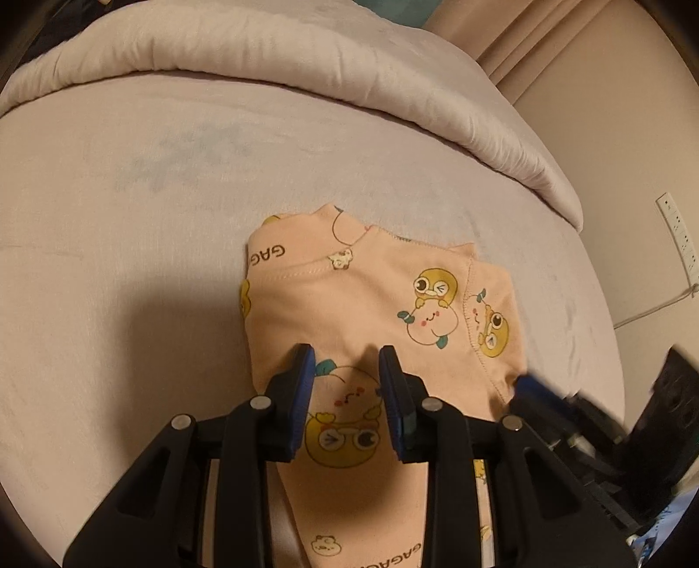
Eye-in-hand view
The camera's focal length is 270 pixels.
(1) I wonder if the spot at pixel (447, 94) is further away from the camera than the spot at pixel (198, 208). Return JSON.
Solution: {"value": true}
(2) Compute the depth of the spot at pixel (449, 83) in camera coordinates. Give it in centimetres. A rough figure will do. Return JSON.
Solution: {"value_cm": 26}
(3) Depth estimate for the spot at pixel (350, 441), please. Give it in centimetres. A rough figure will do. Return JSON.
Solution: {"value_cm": 10}
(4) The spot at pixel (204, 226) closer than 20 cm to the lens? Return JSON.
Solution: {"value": true}
